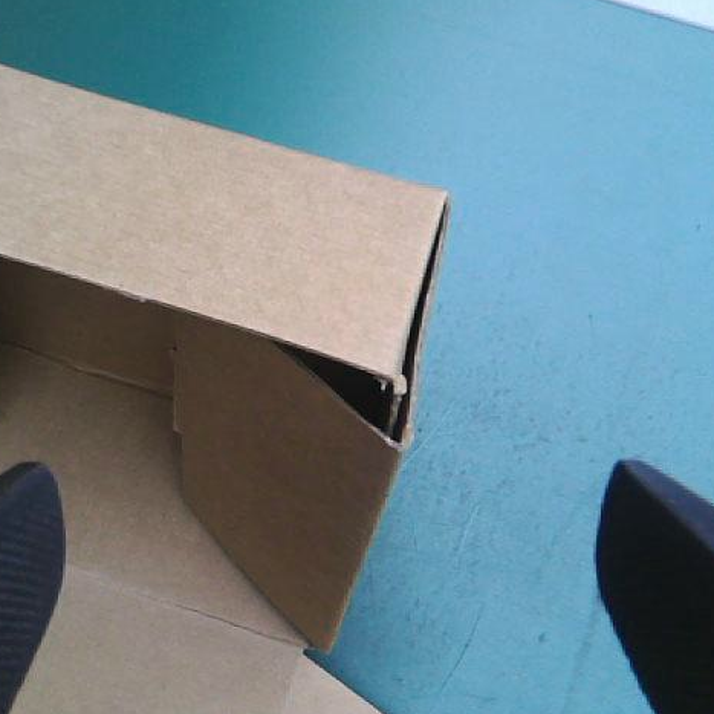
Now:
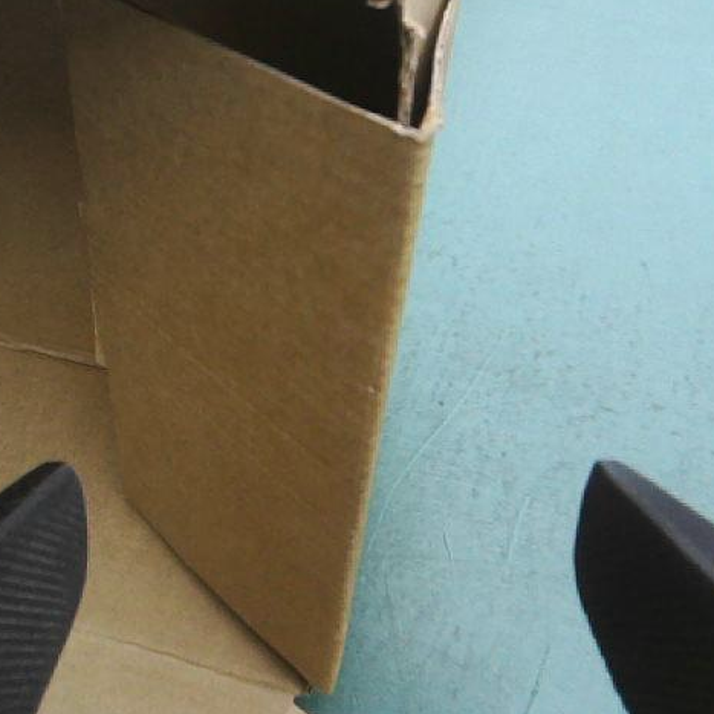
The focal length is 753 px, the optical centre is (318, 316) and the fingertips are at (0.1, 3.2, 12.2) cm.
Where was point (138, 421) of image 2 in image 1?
[204, 471]
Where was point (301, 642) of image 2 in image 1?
[310, 625]
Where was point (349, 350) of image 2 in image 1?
[354, 512]
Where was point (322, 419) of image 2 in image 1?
[334, 533]
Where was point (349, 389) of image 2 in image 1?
[352, 527]
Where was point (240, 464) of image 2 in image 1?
[277, 526]
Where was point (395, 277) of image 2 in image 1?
[381, 493]
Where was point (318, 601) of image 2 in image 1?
[321, 609]
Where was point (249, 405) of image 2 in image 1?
[287, 504]
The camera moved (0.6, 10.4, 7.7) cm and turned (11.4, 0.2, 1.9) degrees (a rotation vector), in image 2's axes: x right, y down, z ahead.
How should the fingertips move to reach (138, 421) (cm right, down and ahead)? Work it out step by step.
Same point in image 1: (204, 471)
Lens distortion: small
With the camera's turn undone = (204, 471) rotated by (-11.4, -0.2, -1.9) degrees = (202, 640)
Shift in y = 640 − 421 = 219 px
Pixels from centre = 640 − 316 = 324 px
Depth = (focal length × move down − pixels from centre × move ahead) ÷ shift = (753 × 10.4 − 324 × 7.7) ÷ 219 = (7831.2 − 2494.8) ÷ 219 = 5336.4 ÷ 219 = 24.4 cm
Right of the camera = (x − centre x) × depth ÷ focal length = (138 − 318) × 24.4 ÷ 753 = -5.8 cm
Down from the camera = (y − centre y) × depth ÷ focal length = (421 − 316) × 24.4 ÷ 753 = 3.4 cm
From the fingertips = (right, down, depth) − fingertips = (-5.8, 3.4, 24.4) − (0.1, 3.2, 12.2) = (-5.9, 0.2, 12.2) cm
Between the fingers? no
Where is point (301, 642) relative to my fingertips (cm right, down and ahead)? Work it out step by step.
Same point in image 1: (310, 625)
Lens distortion: small
With the camera's turn undone = (310, 625) rotated by (-11.4, -0.2, -1.9) degrees = (320, 819)
Shift in y = 819 − 642 = 177 px
Pixels from centre = 819 − 316 = 503 px
Depth = (focal length × move down − pixels from centre × move ahead) ÷ shift = (753 × 10.4 − 503 × 7.7) ÷ 177 = (7831.2 − 3873.1) ÷ 177 = 3958.1 ÷ 177 = 22.4 cm
Right of the camera = (x − centre x) × depth ÷ focal length = (301 − 318) × 22.4 ÷ 753 = -0.5 cm
Down from the camera = (y − centre y) × depth ÷ focal length = (642 − 316) × 22.4 ÷ 753 = 9.7 cm
From the fingertips = (right, down, depth) − fingertips = (-0.5, 9.7, 22.4) − (0.1, 3.2, 12.2) = (-0.6, 6.5, 10.2) cm
Between the fingers? no
